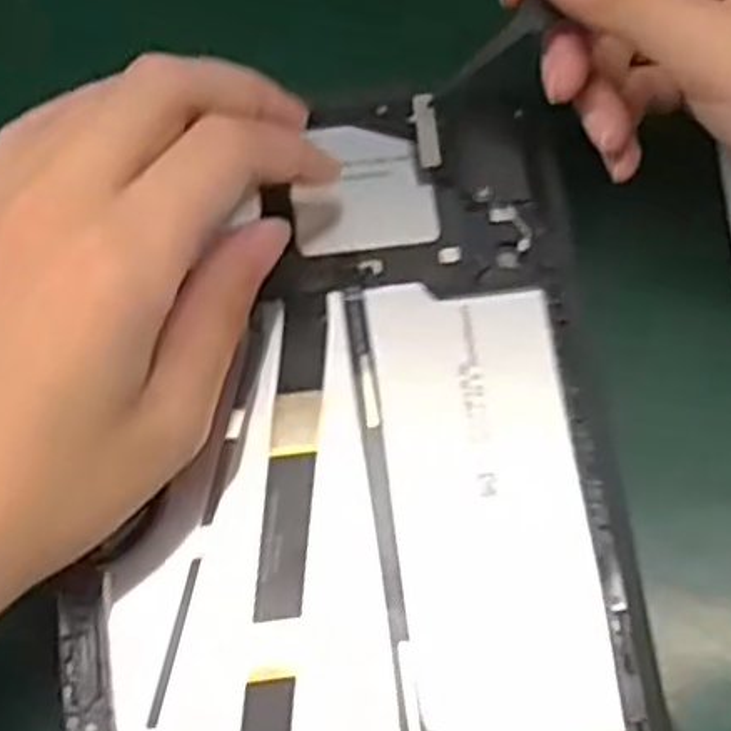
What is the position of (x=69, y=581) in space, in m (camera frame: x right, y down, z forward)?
(-0.078, 0.058, 0.266)

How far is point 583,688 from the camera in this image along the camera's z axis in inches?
10.26

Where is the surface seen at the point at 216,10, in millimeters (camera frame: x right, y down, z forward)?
(-120, -285, 862)

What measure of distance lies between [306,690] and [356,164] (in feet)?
0.516

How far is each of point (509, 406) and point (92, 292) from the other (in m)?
0.122

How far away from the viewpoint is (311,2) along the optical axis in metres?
0.854

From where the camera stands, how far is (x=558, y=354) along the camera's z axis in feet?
0.964

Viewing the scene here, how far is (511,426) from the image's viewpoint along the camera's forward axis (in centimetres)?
28.7

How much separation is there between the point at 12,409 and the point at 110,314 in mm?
29

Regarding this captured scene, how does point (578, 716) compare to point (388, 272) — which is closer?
point (578, 716)

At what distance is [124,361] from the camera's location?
23.1cm

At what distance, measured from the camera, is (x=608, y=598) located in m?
0.268

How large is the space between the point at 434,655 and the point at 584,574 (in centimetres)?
4.7

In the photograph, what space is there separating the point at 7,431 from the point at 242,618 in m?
0.083

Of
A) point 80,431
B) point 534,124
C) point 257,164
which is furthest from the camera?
point 534,124

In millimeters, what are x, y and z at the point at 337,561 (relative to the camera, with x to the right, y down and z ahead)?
(-7, 54, 272)

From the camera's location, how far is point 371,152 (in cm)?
31.9

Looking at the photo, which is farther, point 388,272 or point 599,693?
point 388,272

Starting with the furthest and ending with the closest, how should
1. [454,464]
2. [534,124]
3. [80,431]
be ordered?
[534,124] > [454,464] > [80,431]

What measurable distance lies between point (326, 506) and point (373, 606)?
0.031 meters

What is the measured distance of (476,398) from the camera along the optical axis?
289 millimetres

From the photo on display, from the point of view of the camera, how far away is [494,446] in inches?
11.20

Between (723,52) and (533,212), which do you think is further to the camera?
(533,212)
